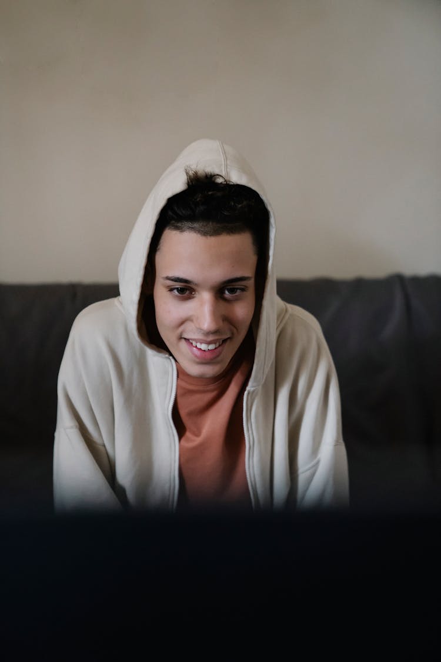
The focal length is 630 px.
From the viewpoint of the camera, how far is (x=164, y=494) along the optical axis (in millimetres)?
1312

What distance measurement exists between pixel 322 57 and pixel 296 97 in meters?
0.14

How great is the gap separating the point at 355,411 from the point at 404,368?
0.19m

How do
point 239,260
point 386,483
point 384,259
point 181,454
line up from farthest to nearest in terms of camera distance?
1. point 384,259
2. point 386,483
3. point 181,454
4. point 239,260

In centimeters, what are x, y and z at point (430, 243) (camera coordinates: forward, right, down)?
(208, 70, -29)

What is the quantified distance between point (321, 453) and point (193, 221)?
0.58m

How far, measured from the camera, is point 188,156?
1157 mm

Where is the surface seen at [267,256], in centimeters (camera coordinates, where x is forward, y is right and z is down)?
(119, 9, -14)

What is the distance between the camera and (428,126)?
1.96 m

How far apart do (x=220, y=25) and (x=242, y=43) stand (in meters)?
0.08

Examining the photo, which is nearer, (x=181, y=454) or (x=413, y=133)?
(x=181, y=454)

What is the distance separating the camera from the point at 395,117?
194 cm

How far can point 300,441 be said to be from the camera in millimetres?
1348

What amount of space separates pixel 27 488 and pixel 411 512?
1.44 meters

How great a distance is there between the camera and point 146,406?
51.2 inches

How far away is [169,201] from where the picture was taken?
110 cm

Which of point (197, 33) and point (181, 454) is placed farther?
point (197, 33)

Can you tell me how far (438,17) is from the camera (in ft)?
6.23

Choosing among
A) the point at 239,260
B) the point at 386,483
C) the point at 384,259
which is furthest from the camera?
the point at 384,259

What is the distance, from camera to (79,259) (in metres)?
1.94

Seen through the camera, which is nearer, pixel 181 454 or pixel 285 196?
pixel 181 454

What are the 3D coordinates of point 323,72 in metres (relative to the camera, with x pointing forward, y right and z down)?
(1.87, 0.31, -0.77)

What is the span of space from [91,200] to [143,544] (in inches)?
67.6
